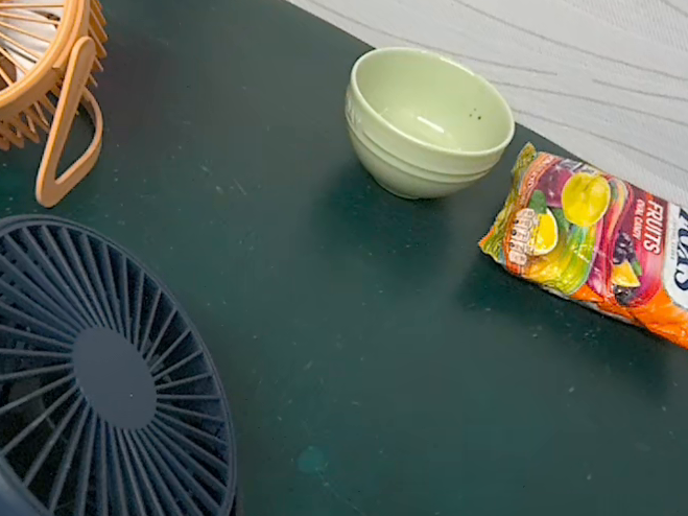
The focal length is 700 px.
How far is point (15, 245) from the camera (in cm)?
23.8
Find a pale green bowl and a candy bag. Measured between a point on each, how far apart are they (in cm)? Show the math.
Pale green bowl: pixel (425, 113), depth ≈ 52.7 cm
Candy bag: pixel (586, 235), depth ≈ 46.1 cm
Offset in the image plane ≈ 12.7 cm
Depth offset = 52.7 - 46.1 = 6.6 cm
Distance = sqrt(offset in the image plane^2 + depth offset^2) = sqrt(12.7^2 + 6.6^2) = 14.3 cm
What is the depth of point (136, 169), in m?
0.466
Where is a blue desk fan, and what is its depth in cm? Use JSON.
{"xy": [28, 408], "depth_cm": 21.3}
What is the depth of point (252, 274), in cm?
42.7
